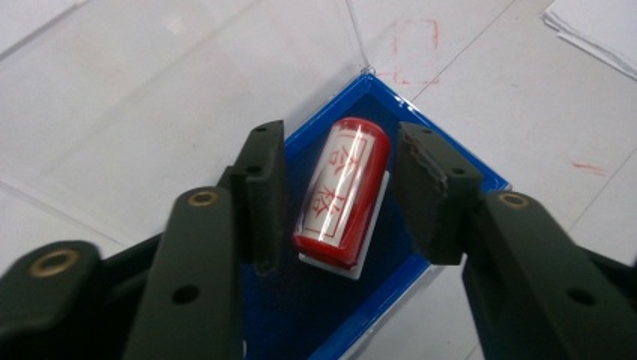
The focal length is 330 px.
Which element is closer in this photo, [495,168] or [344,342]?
[344,342]

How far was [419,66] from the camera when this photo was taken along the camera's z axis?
0.177 m

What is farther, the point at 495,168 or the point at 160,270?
the point at 495,168

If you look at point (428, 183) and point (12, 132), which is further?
point (12, 132)

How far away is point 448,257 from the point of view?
0.086m

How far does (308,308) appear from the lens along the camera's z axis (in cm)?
13.1

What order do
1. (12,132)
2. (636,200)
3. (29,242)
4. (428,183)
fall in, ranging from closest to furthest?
(428,183) < (636,200) < (29,242) < (12,132)

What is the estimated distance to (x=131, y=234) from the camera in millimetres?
162

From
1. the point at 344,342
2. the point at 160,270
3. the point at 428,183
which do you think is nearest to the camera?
the point at 160,270

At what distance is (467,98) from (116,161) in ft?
0.625

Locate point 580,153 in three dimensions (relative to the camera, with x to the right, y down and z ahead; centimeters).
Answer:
(12.4, -1.3, 15.2)

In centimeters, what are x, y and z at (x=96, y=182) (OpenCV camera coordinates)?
(-11.9, 0.1, 17.4)

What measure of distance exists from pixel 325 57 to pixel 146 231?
13.3 cm

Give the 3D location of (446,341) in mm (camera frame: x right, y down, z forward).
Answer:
(52, 66, 133)

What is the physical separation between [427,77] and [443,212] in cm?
11.6

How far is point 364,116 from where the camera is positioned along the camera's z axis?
0.508ft

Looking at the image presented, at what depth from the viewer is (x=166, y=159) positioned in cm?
17.4

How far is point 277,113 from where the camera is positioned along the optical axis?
0.177 meters

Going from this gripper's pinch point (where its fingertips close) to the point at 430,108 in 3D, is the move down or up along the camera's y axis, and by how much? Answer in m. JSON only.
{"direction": "up", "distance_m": 0.032}

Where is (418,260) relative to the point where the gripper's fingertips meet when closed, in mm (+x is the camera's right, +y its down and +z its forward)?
(35, 36, 21)

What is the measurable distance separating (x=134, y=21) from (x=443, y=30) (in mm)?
194

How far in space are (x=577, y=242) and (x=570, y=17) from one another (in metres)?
0.124

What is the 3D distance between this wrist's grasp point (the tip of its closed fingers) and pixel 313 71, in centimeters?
9.5

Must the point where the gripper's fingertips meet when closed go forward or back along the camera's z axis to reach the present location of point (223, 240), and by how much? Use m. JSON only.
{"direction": "back", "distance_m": 0.043}

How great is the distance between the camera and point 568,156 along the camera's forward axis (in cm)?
15.3

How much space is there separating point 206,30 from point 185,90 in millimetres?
44

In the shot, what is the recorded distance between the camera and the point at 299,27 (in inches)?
7.68
